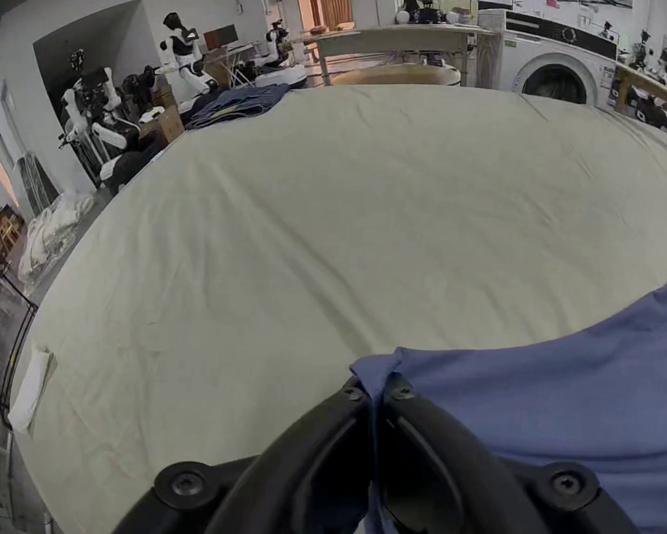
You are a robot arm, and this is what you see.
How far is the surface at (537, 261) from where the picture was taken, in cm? around 20.0 cm
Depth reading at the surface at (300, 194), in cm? around 32.3 cm
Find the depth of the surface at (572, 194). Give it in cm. around 24.3 cm
